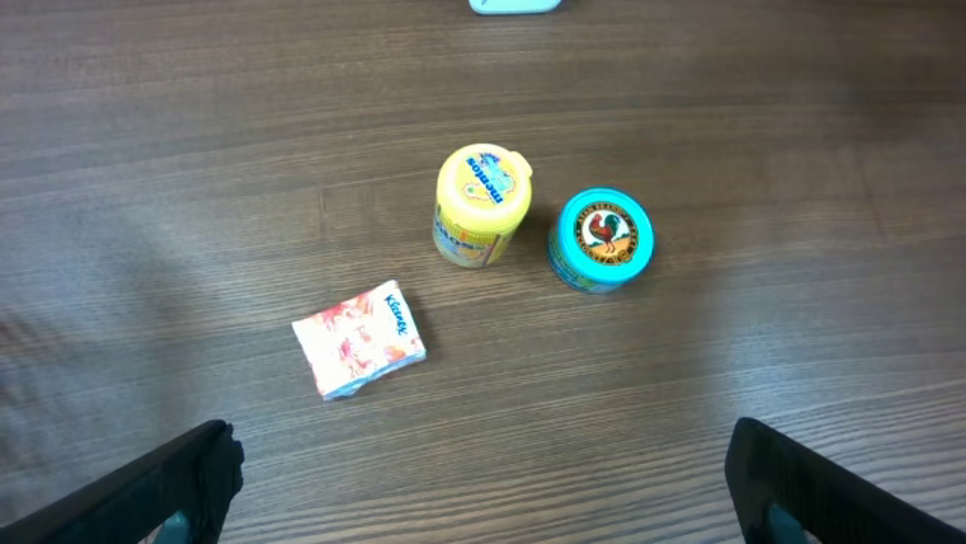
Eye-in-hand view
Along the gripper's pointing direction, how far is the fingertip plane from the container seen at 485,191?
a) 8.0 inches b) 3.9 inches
a) 8.0 inches
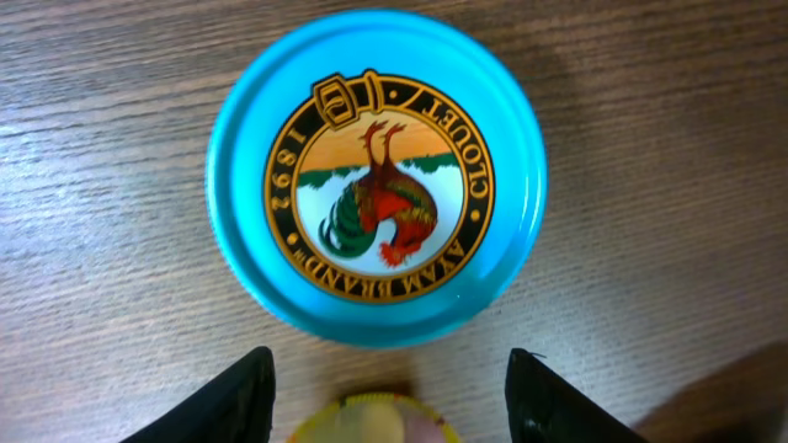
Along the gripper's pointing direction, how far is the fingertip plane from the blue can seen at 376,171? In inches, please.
0.4 inches.
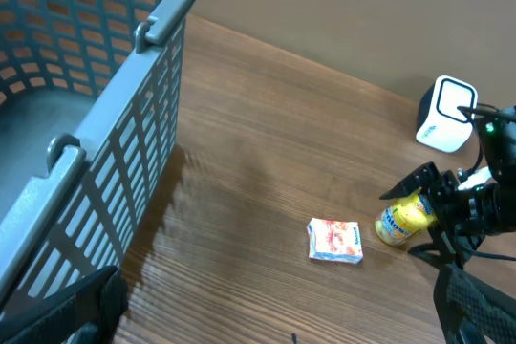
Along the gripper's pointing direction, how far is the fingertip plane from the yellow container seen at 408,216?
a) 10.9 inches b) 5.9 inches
a) 10.9 inches
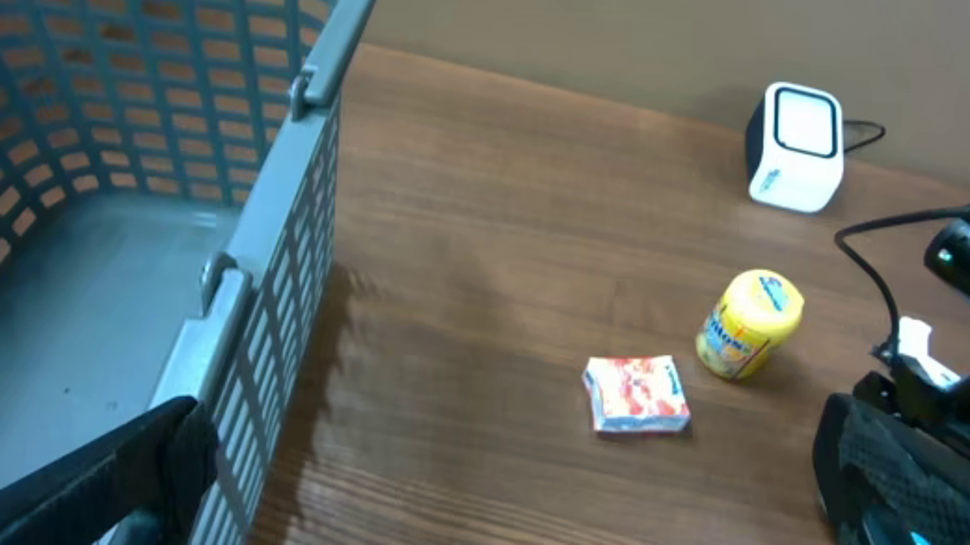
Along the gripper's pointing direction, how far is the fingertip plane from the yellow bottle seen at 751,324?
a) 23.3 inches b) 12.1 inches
b) 12.1 inches
